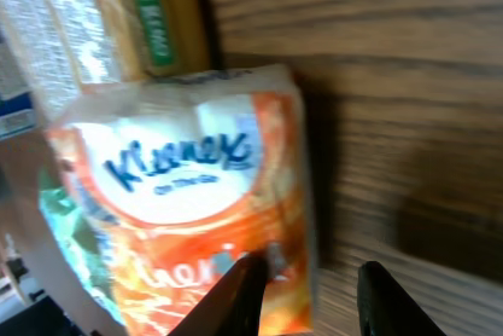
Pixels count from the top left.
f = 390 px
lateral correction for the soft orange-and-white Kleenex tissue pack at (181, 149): Left.
